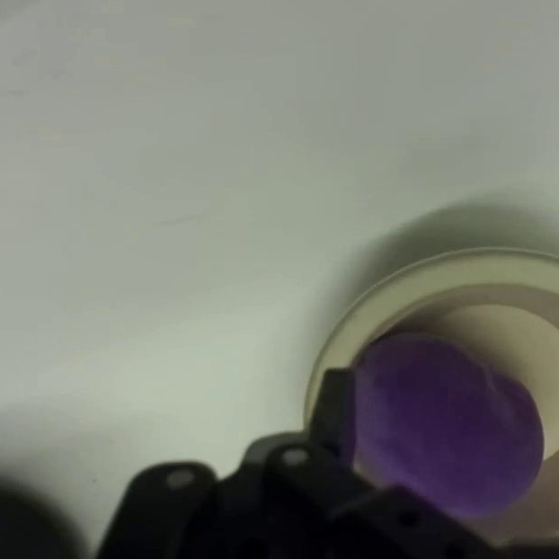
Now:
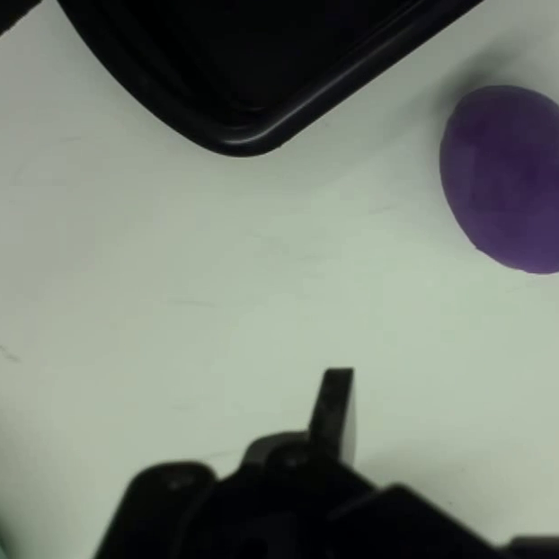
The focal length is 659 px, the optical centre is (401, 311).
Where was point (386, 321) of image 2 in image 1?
[21, 238]
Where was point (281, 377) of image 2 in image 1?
out of view
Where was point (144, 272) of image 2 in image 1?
out of view
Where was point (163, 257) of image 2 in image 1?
out of view
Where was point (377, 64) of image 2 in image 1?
out of view
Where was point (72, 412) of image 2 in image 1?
out of view
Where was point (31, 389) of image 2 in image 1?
out of view
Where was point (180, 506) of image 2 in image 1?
on the gripper
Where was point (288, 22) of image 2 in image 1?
out of view
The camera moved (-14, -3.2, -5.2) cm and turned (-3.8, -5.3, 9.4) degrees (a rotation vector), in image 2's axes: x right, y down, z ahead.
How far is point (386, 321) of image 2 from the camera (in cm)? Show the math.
In image 1: (21, 238)
Lens distortion: small
Corrected for the turn = (21, 238) rotated by (3.8, 5.3, -9.4) degrees = (86, 254)
Parallax in x = 86 - 386 = -300 px
Pixels from centre = 86 - 401 = -315 px
Depth = (focal length × move right - pixels from centre × move ahead) / parallax = (659 × (-14) - (-315) × (-5.2)) / (-300) = (-9226 - 1638) / (-300) = -10864 / (-300) = 36.2 cm
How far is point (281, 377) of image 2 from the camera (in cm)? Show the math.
In image 1: out of view, so can't triangulate
Estimated depth ≈ 38.5 cm
